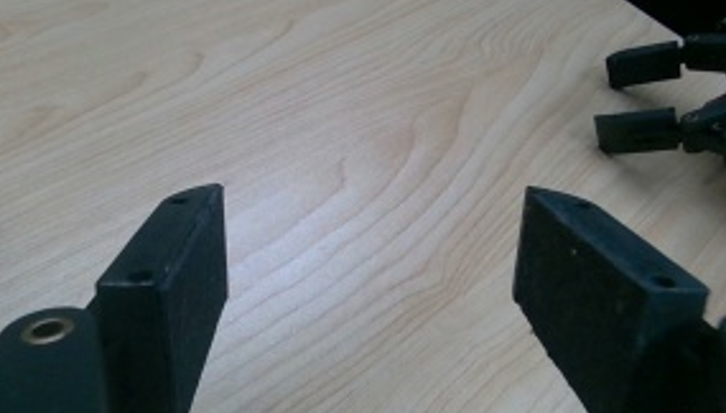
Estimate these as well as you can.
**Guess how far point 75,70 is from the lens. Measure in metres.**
0.254

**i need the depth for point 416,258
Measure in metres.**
0.246

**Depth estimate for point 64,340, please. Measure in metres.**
0.062

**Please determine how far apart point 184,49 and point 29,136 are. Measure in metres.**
0.092

